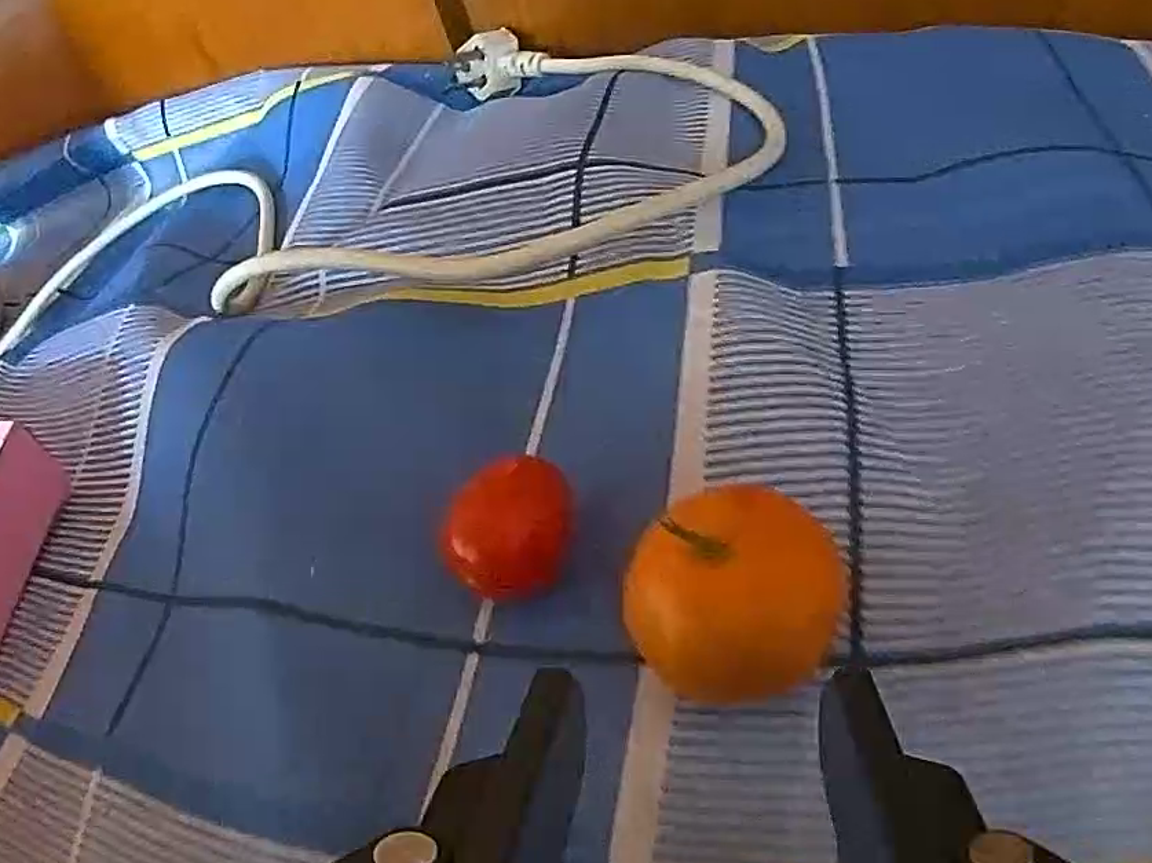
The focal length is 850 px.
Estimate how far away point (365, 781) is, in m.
0.151
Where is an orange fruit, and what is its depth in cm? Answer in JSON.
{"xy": [737, 593], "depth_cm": 13.5}
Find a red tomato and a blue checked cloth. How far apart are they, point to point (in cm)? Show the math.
Red tomato: at (509, 527), depth ≈ 16.4 cm
Blue checked cloth: at (1064, 470), depth ≈ 16.7 cm
Offset in the image plane ≈ 11.5 cm
Depth offset = 16.7 - 16.4 = 0.3 cm
Distance = √(offset in the image plane² + depth offset²) = √(11.5² + 0.3²) = 11.5 cm
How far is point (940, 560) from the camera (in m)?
0.161
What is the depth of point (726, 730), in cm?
14.9
